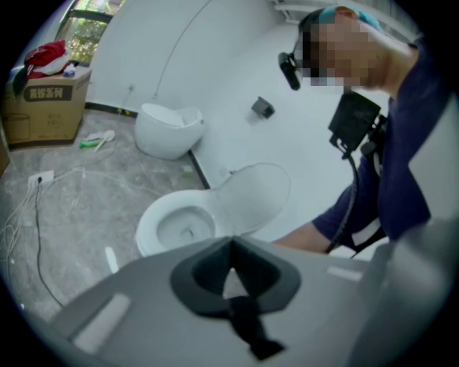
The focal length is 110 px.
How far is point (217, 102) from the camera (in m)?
1.172
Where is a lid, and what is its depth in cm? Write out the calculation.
Position in the image: (255, 194)
Edge pixels: (224, 211), (289, 179)
Apparent span = √((289 − 224)² + (211 − 179)²) = 72 px
True span ≈ 42.7 cm
Depth = focal length × true span ÷ apparent span = 110 × 42.7 ÷ 72 = 65.2 cm
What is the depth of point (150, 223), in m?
0.349
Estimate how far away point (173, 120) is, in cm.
87.7
